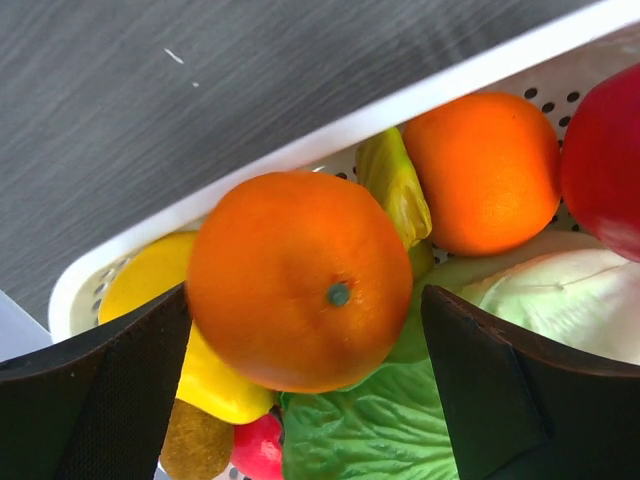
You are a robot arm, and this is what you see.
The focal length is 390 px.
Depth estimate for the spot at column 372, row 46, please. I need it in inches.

7.8

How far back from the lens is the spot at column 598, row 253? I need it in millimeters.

156

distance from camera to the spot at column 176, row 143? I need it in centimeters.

23.6

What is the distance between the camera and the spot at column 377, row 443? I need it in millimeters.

143

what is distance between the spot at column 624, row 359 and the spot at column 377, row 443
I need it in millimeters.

94

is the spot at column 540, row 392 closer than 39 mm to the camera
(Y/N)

N

